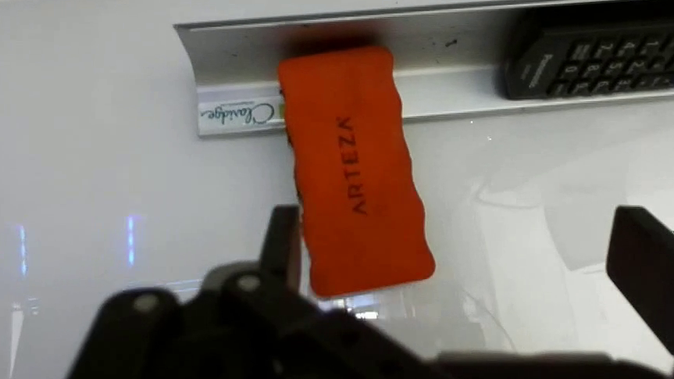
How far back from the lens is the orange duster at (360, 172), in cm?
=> 25.5 cm
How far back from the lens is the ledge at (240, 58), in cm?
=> 26.6 cm
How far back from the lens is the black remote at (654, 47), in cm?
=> 25.2 cm
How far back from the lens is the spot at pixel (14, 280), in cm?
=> 27.9 cm
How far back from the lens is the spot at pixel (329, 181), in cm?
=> 25.6 cm
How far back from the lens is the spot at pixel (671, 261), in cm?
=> 13.0 cm
